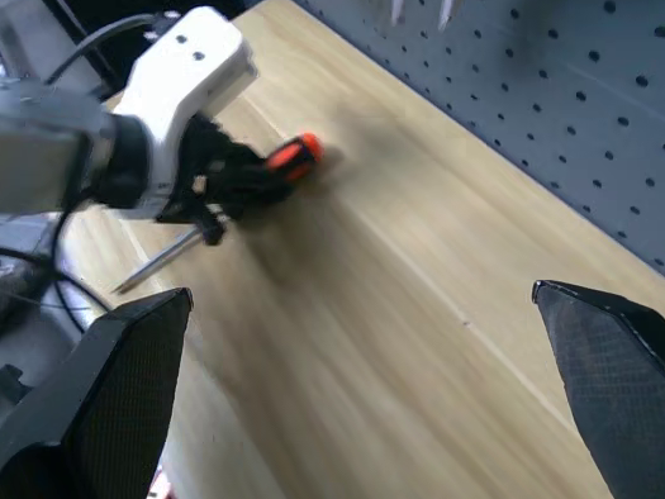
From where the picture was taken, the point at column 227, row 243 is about 37 centimetres away.
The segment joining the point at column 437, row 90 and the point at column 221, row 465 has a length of 30 centimetres.
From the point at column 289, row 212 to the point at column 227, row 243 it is 5 centimetres.
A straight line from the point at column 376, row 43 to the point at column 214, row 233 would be 22 centimetres long.
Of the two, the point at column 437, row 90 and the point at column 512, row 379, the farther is the point at column 437, row 90.
